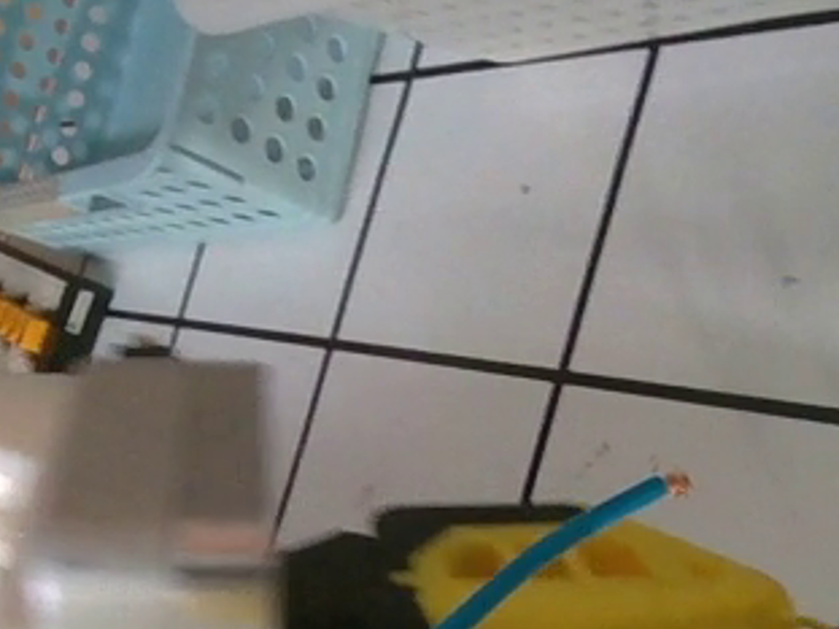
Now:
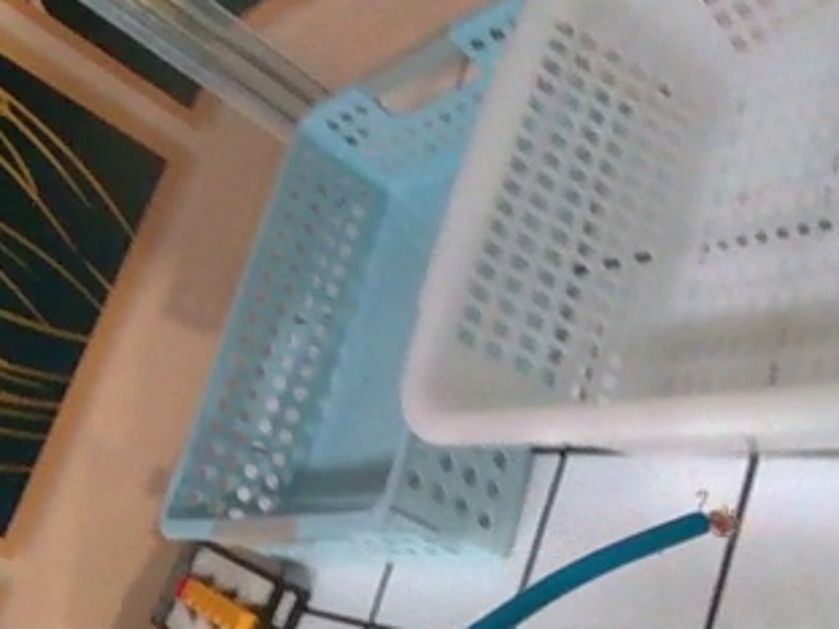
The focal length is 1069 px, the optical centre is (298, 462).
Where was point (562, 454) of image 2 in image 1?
[407, 80]
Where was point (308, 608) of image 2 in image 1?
[110, 310]
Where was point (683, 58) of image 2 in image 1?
out of view
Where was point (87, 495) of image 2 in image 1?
out of view
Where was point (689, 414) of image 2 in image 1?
out of view
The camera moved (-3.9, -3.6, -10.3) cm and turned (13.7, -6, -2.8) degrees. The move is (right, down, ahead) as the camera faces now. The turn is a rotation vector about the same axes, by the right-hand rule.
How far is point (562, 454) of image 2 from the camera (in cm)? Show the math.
Same point in image 1: (407, 80)
Lens distortion: small
Corrected for the turn = (407, 80) rotated by (-13.7, 6, 2.8) degrees = (525, 355)
Disparity in y = 355 - 454 = -99 px
Pixels from centre = 355 - 462 = -107 px
Depth = (focal length * move down - pixels from centre * move ahead) / disparity = (1069 * (-3.6) - (-107) * (-10.3)) / (-99) = (-3848.4 - 1102.1) / (-99) = -4950.5 / (-99) = 50.0 cm
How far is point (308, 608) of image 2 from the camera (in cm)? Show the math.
Same point in image 1: (110, 310)
Lens distortion: small
Corrected for the turn = (110, 310) rotated by (-13.7, 6, 2.8) degrees = (226, 561)
Disparity in x = 226 - 308 = -82 px
Pixels from centre = 226 - 298 = -72 px
Depth = (focal length * move right - pixels from centre * move ahead) / disparity = (1069 * (-3.9) - (-72) * (-10.3)) / (-82) = (-4169.1 - 741.6) / (-82) = -4910.7 / (-82) = 59.9 cm
